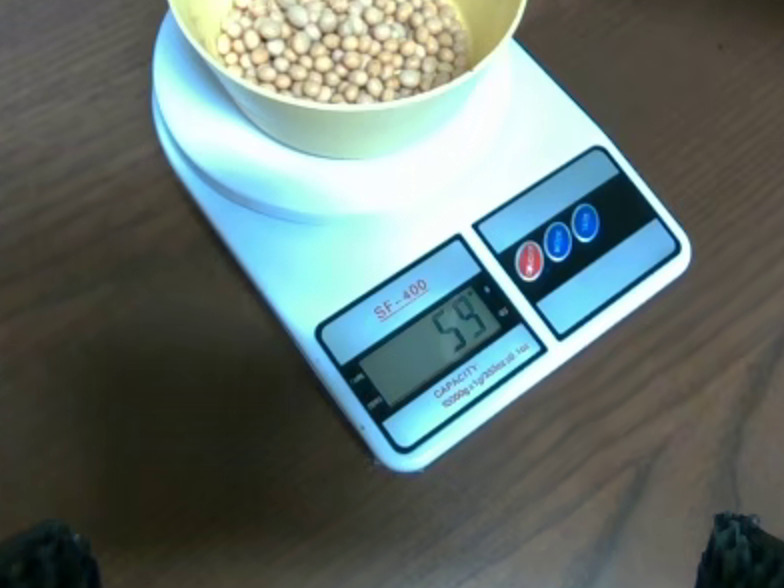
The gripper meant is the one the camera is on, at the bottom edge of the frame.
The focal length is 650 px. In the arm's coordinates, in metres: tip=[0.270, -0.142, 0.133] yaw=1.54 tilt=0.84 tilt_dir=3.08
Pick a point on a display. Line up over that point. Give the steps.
Display: pixel (433, 345)
Going straight down, the gripper lands at: (380, 582)
Error right in the image: about 0.018 m
Error up in the image: about 0.081 m
Image right, in the arm's axes = (cos(yaw), sin(yaw)) = (cos(1.54), sin(1.54)) = (0.031, 1.000)
Image up, in the arm's axes = (-sin(yaw), cos(yaw)) = (-1.000, 0.031)
Move = error right * image right + error up * image up = 0.018 * (0.031, 1.000) + 0.081 * (-1.000, 0.031) = (-0.080, 0.021) m
Goal = tip + move = (0.270, -0.142) + (-0.080, 0.021) = (0.190, -0.121) m
Length of the move = sqrt((-0.080)^2 + 0.021^2) = 0.083 m
Lined up before the move (within 0.02 m)? 0.083 >= 0.02, so no
